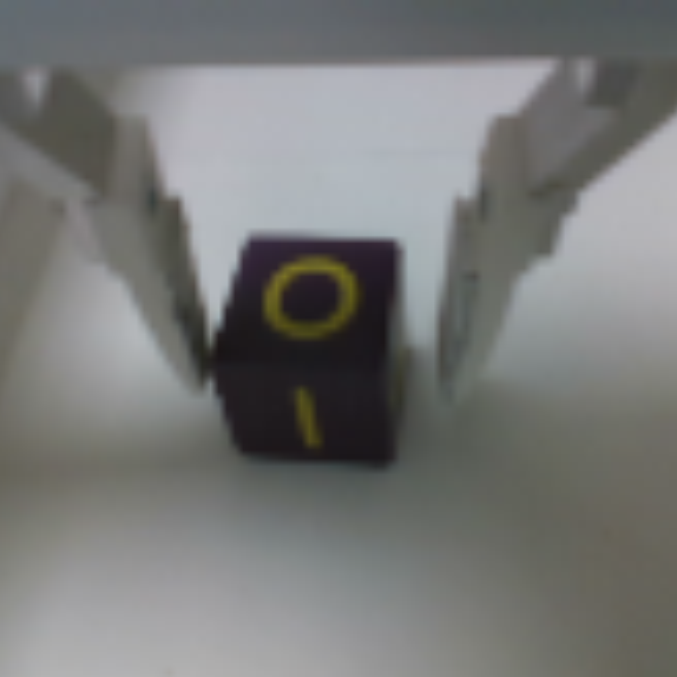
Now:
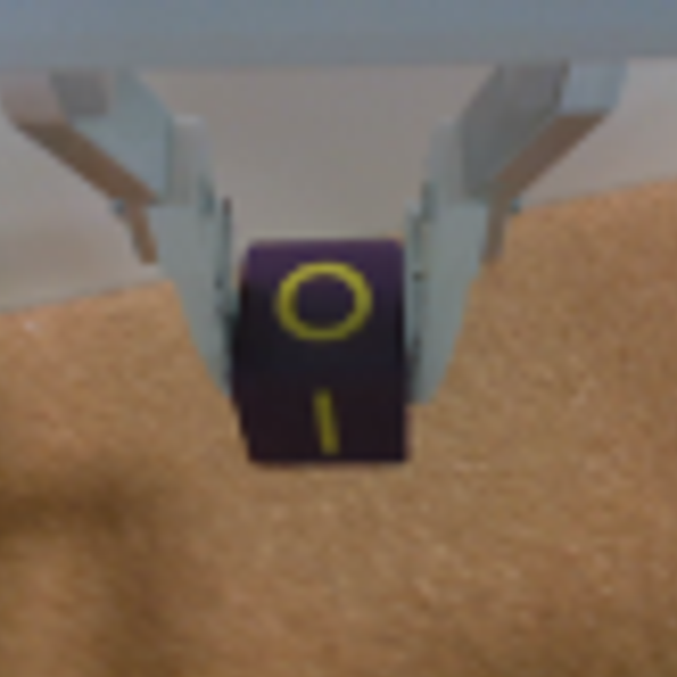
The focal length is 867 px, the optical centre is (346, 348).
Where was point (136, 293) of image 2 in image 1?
out of view
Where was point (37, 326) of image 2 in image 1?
out of view
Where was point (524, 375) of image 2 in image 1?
out of view
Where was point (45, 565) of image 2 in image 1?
out of view
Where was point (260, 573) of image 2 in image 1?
out of view
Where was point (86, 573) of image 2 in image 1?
out of view
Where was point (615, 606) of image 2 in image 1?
out of view
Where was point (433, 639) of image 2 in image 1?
out of view
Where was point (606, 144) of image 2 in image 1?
out of view
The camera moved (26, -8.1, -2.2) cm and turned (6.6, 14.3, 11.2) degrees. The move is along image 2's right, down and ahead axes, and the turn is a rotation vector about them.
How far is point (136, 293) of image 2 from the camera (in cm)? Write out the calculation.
Match in image 1: out of view, so can't triangulate
Depth by eye: about 51.9 cm
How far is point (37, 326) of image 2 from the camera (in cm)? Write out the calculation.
Match in image 1: out of view, so can't triangulate
Depth by eye: about 50.3 cm
